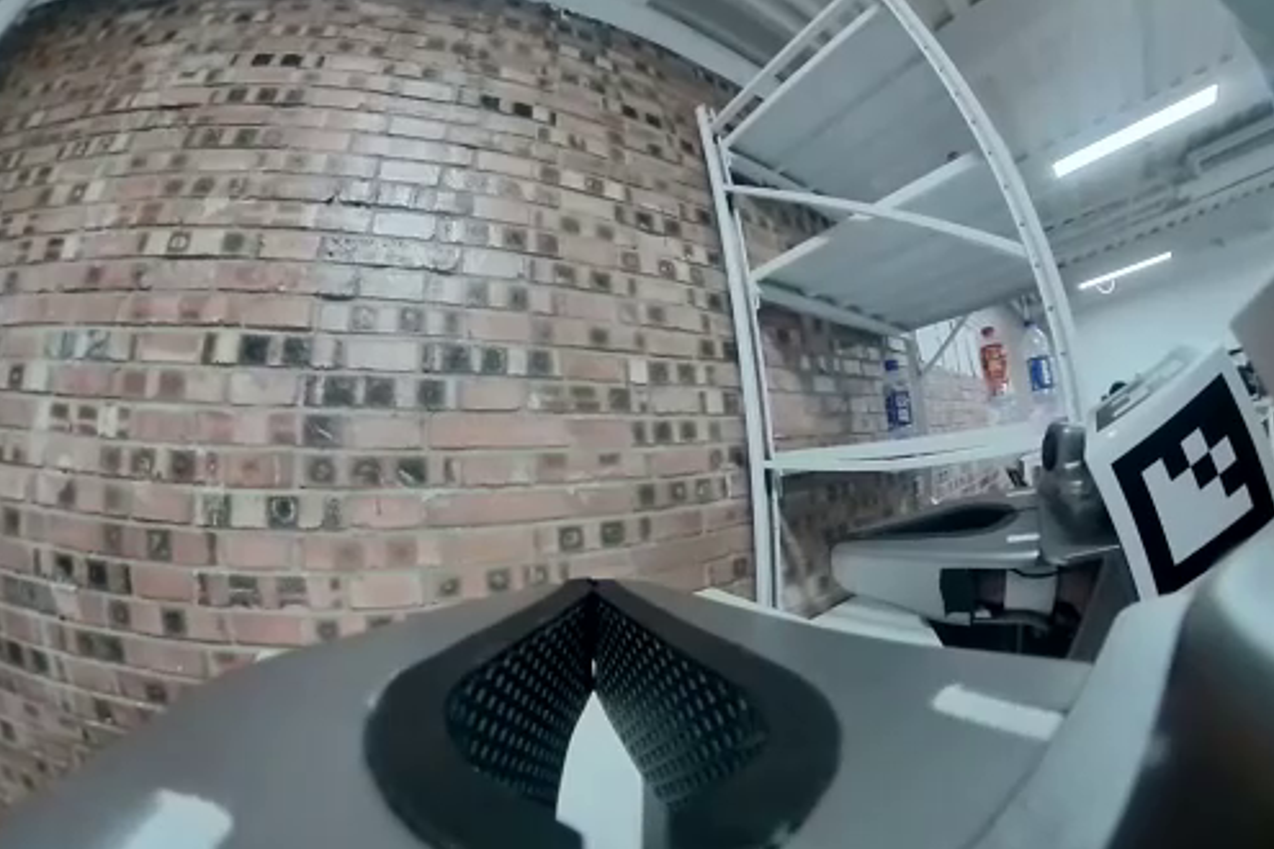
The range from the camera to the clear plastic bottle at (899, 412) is 0.92 m.
